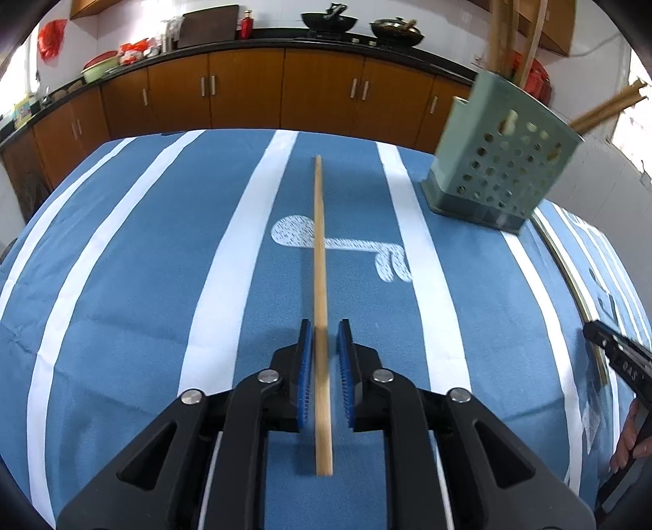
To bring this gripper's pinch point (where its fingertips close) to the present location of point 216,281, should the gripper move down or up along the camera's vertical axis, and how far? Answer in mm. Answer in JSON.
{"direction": "up", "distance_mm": 25}

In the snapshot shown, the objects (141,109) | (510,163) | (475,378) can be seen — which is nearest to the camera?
(475,378)

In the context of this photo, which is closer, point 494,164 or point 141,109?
point 494,164

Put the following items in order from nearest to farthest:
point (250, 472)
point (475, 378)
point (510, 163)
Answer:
1. point (250, 472)
2. point (475, 378)
3. point (510, 163)

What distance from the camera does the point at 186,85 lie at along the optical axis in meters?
0.892

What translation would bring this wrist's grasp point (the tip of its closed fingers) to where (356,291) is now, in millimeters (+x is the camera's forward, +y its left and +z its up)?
(21, -19, 18)

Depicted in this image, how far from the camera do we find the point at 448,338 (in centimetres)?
13.7

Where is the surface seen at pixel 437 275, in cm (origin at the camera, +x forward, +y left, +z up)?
(16.8, -8.1, -0.8)

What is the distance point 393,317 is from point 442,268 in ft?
0.208

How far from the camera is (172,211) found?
0.575 feet

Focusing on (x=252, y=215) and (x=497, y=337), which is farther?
(x=252, y=215)

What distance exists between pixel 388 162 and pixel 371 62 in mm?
1067

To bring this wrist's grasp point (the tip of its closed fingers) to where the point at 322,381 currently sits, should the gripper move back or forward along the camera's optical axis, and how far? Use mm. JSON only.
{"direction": "back", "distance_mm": 23}

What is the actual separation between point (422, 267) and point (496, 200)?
0.394 ft

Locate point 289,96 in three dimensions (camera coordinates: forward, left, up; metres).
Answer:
(1.035, 0.176, 0.832)

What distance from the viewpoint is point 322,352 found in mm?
117

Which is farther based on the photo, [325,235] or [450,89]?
[450,89]

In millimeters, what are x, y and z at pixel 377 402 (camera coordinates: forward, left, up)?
(67, -16, -41)

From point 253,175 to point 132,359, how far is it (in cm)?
18.3

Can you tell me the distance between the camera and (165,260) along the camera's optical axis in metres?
0.145

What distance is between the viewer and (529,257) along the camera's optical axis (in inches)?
8.10

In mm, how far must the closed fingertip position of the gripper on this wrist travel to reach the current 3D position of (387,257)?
74

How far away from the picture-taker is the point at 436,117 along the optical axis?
1.112m

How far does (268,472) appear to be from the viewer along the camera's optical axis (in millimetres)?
81

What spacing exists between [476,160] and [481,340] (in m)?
0.144

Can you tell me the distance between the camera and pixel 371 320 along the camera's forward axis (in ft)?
0.458

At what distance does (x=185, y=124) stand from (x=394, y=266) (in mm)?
1437
